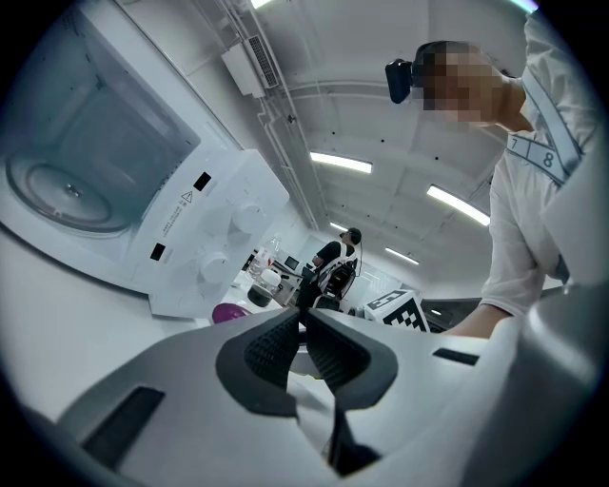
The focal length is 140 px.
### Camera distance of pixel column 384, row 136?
2.10 m

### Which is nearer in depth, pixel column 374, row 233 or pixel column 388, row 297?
pixel column 388, row 297

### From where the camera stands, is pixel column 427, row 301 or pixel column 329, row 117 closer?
pixel column 329, row 117

